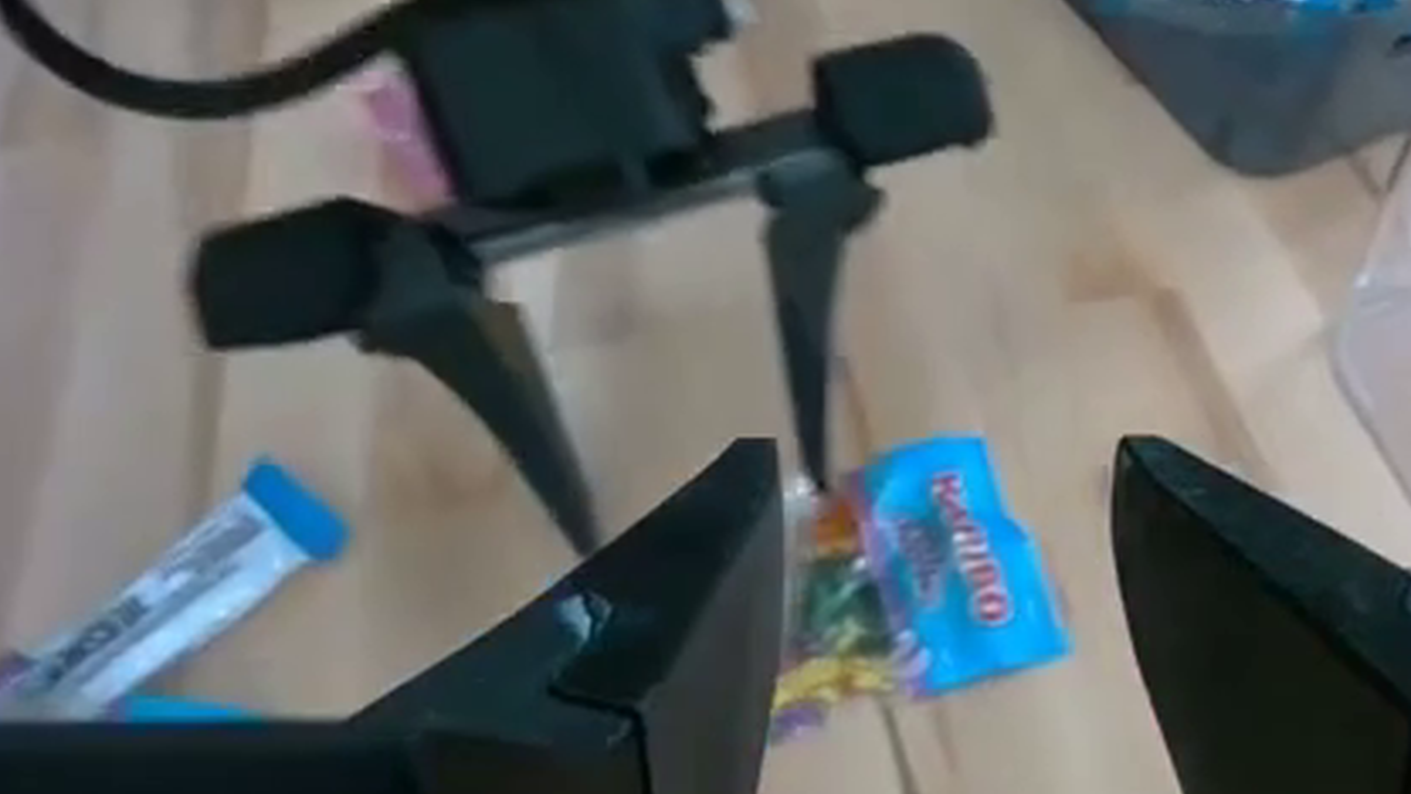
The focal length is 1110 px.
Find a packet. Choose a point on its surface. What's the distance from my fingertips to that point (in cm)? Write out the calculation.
Where the fingertips would meet: pixel (981, 499), depth ≈ 10.9 cm
Packet: pixel (907, 571), depth ≈ 30.4 cm
Forward = object depth − fingertip depth = 30.4 − 10.9 = 19.5 cm
Right of the fingertips ≈ -0.2 cm
Down from the fingertips ≈ 5.3 cm
Distance = √(forward² + right² + down²) = √(19.5² + (-0.2)² + 5.3²) = 20.2 cm
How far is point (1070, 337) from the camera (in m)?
0.361
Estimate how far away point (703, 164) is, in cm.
26.6
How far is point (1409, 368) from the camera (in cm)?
35.9
